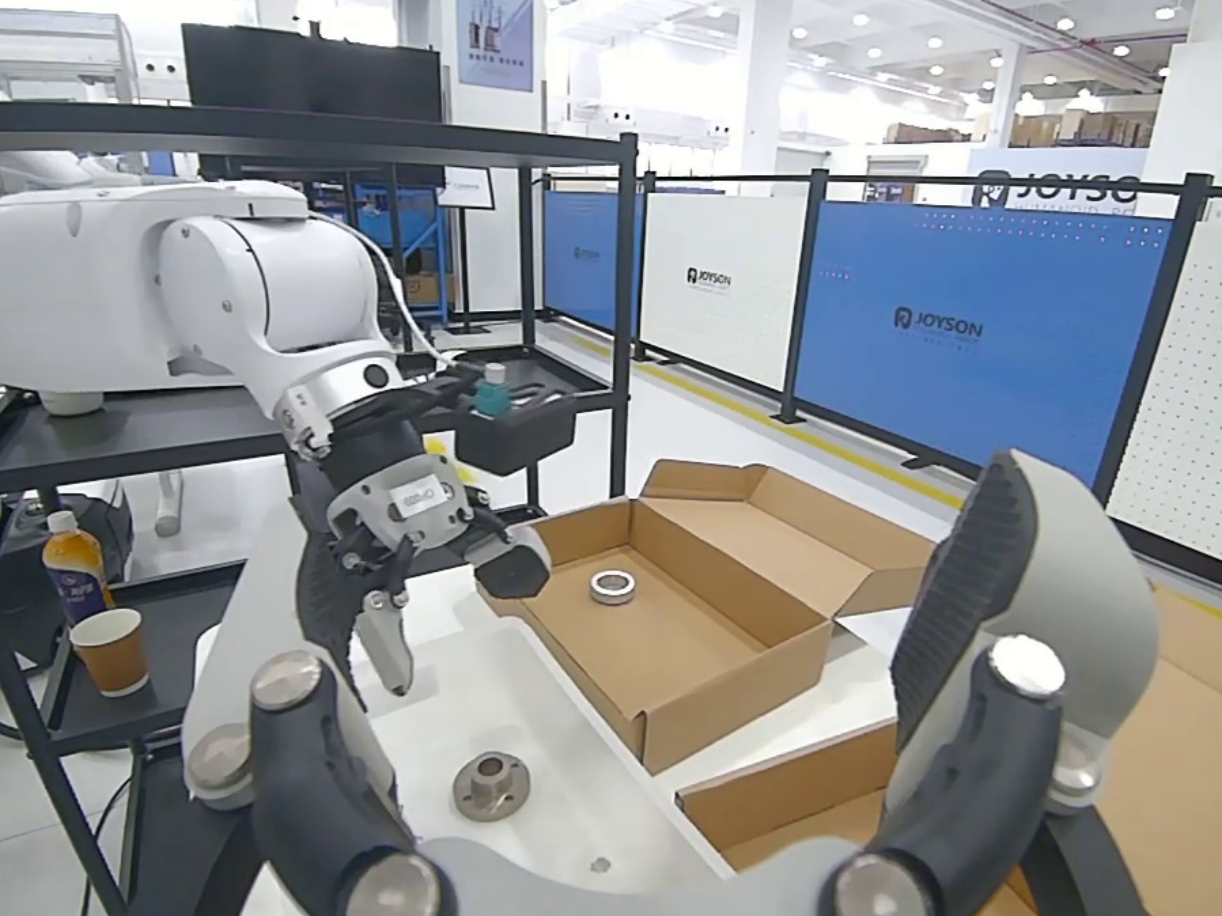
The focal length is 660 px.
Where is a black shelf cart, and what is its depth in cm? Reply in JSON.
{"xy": [18, 447], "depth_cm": 69.4}
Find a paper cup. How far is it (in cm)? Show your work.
Location: (109, 642)
Edges: (104, 612), (114, 697)
Size in the image = √((114 − 104)² + (697 − 612)²) = 86 px
True size ≈ 10.0 cm
Depth = focal length × true size / size in the image = 660 × 10.0 / 86 = 76.7 cm
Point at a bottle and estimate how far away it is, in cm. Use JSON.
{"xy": [72, 557], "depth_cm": 80.2}
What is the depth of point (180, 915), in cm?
6.2
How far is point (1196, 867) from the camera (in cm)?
33.2
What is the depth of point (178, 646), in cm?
84.4
